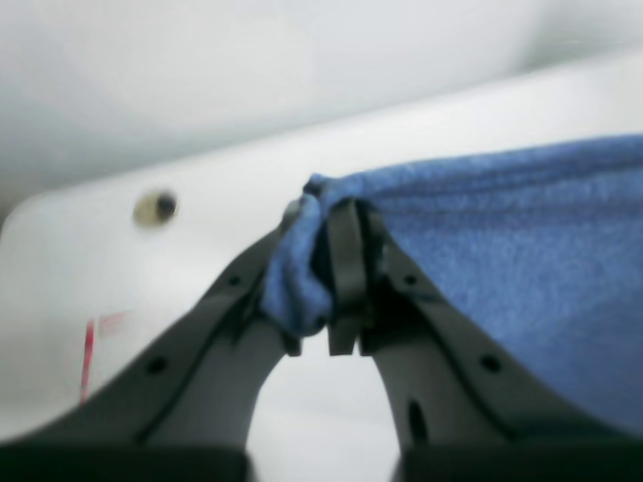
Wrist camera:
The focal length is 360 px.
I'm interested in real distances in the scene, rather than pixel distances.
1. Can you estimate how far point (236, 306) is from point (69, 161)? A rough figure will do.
Just about 0.66m.
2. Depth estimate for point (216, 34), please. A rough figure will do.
Estimated at 0.49m.
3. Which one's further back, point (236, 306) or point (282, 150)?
point (282, 150)
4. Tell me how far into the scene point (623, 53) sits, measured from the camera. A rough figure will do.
Approximately 0.56m.
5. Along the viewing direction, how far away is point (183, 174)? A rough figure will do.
0.59m or so.
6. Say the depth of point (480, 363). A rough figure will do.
It's about 0.06m away.
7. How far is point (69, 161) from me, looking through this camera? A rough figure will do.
Roughly 0.59m from the viewpoint.
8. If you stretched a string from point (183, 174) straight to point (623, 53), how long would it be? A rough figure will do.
Somewhere around 0.72m.
